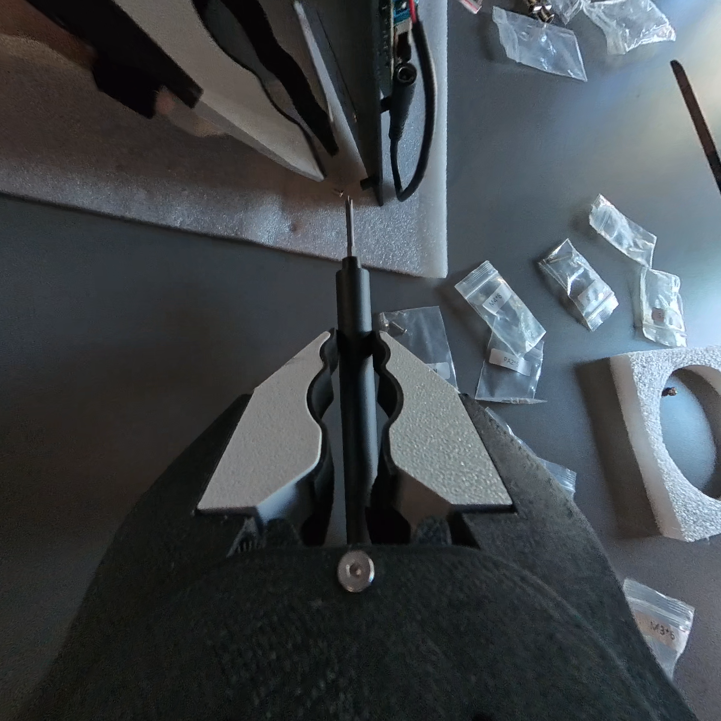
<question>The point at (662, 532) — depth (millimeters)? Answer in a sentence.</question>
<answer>Judging by eye, the point at (662, 532) is 189mm from the camera.</answer>
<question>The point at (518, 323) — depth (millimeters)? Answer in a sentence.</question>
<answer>Judging by eye, the point at (518, 323) is 201mm from the camera.</answer>
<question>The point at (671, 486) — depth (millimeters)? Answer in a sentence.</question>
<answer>Judging by eye, the point at (671, 486) is 186mm from the camera.</answer>
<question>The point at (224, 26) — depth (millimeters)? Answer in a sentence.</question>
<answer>Judging by eye, the point at (224, 26) is 140mm from the camera.</answer>
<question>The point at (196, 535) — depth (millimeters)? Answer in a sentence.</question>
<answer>Judging by eye, the point at (196, 535) is 59mm from the camera.</answer>
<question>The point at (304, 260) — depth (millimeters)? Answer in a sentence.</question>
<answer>Judging by eye, the point at (304, 260) is 178mm from the camera.</answer>
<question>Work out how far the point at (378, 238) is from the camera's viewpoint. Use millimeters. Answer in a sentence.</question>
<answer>From where the picture was taken, the point at (378, 238) is about 190mm away.</answer>
